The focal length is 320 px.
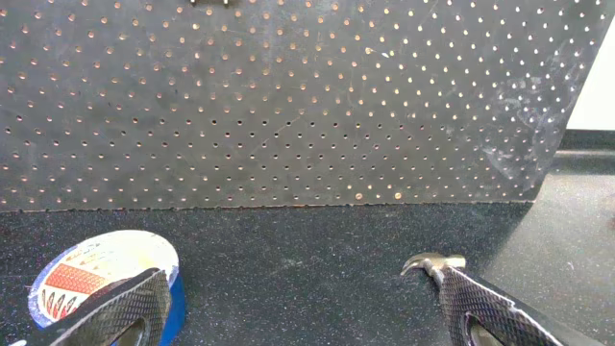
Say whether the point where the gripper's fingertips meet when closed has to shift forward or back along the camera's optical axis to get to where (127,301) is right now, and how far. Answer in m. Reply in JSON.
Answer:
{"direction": "back", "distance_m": 0.024}

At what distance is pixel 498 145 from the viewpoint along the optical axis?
376 mm

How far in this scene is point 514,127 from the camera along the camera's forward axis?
368 millimetres

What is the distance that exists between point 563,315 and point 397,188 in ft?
0.63

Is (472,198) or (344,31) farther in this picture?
(472,198)

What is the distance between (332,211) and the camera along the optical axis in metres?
0.38

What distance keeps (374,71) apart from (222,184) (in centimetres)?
20.3

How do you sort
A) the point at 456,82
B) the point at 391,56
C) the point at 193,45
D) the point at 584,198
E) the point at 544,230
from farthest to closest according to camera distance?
the point at 584,198
the point at 544,230
the point at 456,82
the point at 391,56
the point at 193,45

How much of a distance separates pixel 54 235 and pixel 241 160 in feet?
0.66

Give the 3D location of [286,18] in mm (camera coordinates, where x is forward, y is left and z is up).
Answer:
(290, 17, 145)

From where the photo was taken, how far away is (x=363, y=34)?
30.4cm

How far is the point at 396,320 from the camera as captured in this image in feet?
0.85

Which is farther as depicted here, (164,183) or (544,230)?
(544,230)

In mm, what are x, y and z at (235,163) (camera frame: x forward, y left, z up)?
(346, 76, 13)

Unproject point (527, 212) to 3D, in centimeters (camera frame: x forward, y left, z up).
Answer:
(40.6, -28.8, -4.8)

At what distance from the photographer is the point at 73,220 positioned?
33.3 centimetres

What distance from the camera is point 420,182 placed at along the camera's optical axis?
38.6 centimetres

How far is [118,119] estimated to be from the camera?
31.1 cm

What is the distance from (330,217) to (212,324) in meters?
0.17

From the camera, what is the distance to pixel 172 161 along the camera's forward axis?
337mm

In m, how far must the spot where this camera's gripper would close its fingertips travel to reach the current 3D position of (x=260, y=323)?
0.17

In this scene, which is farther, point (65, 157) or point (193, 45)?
point (65, 157)

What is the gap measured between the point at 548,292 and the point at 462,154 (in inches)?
6.45

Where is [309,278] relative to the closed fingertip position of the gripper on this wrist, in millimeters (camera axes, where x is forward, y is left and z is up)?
(190, -4, -64)

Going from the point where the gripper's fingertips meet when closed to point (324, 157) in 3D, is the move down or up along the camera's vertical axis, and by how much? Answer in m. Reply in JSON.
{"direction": "up", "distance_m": 0.051}

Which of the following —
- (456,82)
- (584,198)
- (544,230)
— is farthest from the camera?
(584,198)

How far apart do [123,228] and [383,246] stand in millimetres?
275
